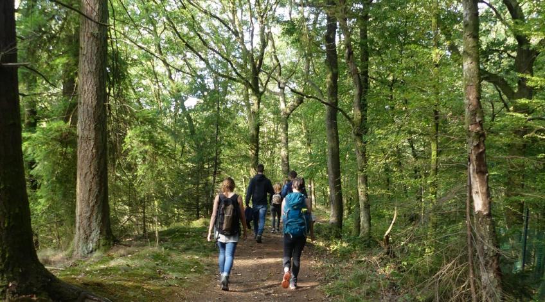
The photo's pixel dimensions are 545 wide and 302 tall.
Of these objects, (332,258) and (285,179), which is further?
(285,179)

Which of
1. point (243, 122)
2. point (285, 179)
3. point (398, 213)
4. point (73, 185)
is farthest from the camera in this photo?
point (243, 122)

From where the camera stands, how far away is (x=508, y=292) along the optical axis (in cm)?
392

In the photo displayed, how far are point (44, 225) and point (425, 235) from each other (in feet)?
33.1

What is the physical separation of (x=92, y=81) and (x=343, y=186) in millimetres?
10763

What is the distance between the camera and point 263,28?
559 inches

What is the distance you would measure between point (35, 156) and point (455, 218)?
8.56 m

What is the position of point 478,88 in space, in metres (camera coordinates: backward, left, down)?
(-3.94, -2.37, -0.72)

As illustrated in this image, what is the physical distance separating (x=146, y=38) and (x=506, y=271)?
46.9 ft

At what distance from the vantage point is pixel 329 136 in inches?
441

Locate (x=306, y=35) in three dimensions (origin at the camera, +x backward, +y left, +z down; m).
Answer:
(-8.80, -0.88, -2.97)

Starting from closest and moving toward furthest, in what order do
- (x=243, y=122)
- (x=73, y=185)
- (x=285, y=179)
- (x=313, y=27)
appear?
1. (x=73, y=185)
2. (x=313, y=27)
3. (x=285, y=179)
4. (x=243, y=122)

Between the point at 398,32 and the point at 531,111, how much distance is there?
14.9 ft

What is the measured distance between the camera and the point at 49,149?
309 inches

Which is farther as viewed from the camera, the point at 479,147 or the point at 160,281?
the point at 160,281

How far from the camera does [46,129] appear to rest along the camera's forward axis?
7.74 metres

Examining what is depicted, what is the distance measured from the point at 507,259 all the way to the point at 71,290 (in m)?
4.78

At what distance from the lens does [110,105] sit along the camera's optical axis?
8445mm

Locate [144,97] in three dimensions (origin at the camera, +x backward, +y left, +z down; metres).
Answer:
(-14.12, 5.28, -2.20)

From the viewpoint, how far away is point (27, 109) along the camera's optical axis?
9766 mm

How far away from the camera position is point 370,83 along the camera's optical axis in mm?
14531

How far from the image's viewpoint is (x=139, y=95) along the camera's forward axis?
11.6 metres

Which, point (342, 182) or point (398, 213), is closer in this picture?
point (398, 213)
